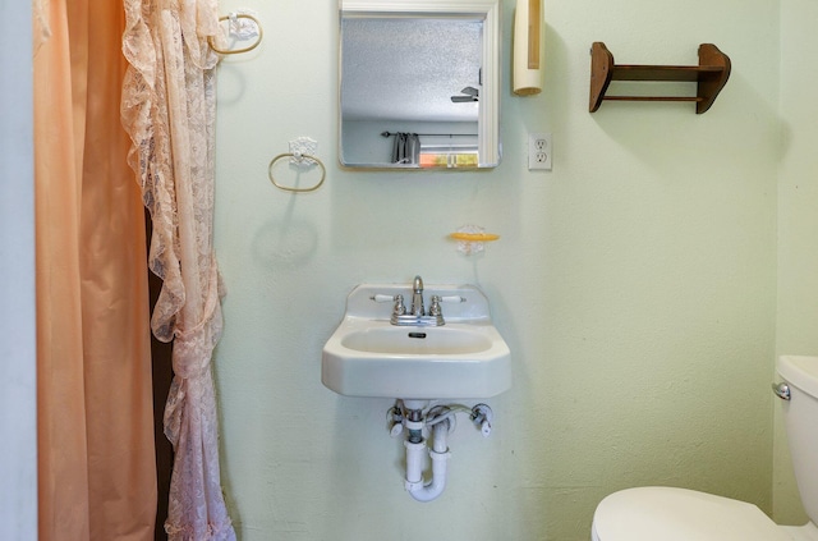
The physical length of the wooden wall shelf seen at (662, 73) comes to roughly 0.41 m.
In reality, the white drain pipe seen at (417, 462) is 0.11 m wide.
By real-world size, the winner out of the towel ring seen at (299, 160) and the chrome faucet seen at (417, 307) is the chrome faucet.
